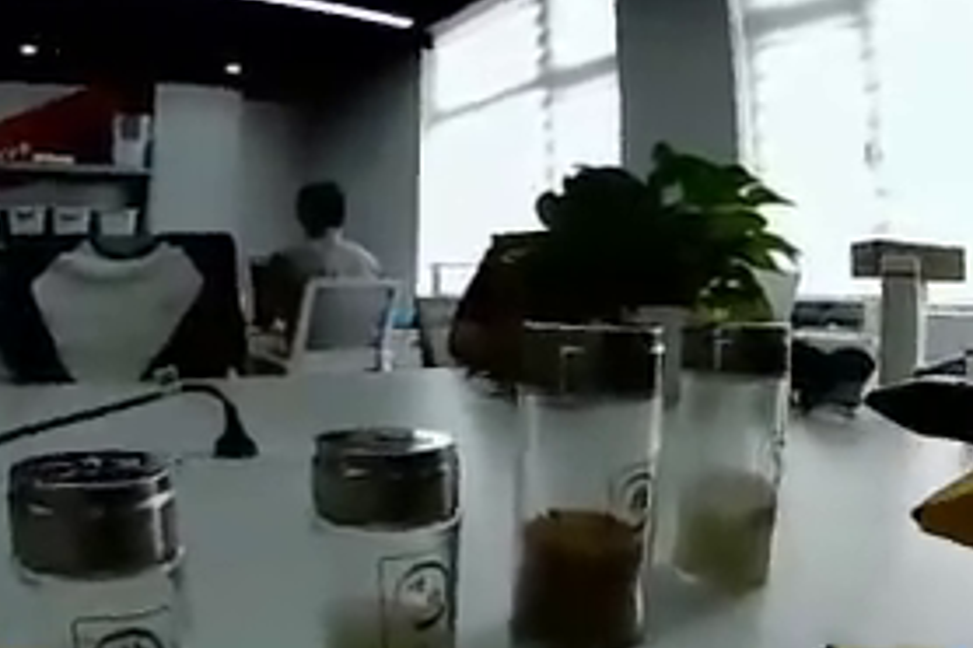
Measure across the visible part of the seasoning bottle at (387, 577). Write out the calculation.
Physical size ≈ 3.7 cm
Edge pixels: (330, 577), (456, 577)
Size in the image = 456 - 330 = 126 px
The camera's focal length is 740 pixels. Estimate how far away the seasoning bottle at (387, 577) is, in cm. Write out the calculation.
Distance = focal length · physical size / size in the image = 740 · 3.7 / 126 = 21.7 cm
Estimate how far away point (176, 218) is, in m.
5.01
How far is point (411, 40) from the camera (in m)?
4.51
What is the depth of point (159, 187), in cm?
496.3
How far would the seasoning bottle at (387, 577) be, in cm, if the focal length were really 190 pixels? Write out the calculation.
Distance = focal length · physical size / size in the image = 190 · 3.7 / 126 = 5.6 cm
